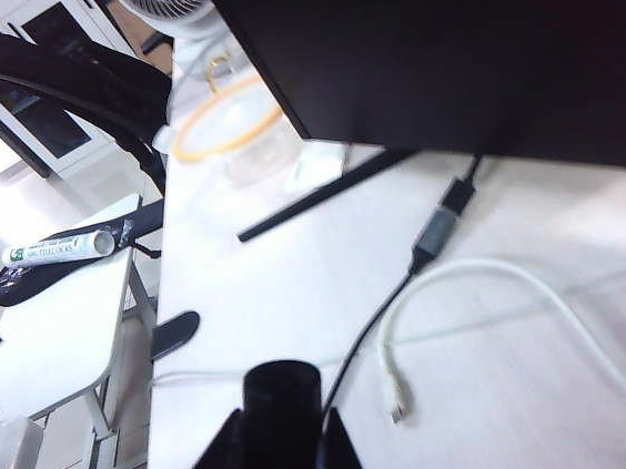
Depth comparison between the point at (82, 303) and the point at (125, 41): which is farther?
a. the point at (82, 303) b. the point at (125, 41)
b
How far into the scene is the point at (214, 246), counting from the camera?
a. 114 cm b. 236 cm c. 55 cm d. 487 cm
c
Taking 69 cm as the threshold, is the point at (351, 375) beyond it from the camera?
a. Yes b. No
b
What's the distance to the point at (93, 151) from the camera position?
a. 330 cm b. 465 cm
a
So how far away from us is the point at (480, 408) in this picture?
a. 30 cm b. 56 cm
a
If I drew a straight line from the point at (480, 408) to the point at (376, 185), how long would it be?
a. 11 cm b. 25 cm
b
